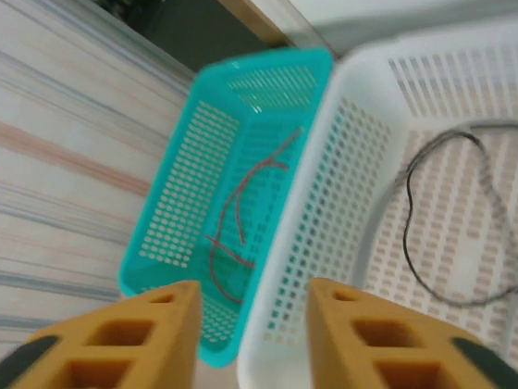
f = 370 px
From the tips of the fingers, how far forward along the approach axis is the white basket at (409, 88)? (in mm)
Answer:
Still 299 millimetres.
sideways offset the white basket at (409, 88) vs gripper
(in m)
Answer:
Just about 0.156 metres to the right.
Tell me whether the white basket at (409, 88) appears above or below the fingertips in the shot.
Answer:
The white basket at (409, 88) appears above the fingertips in the shot.
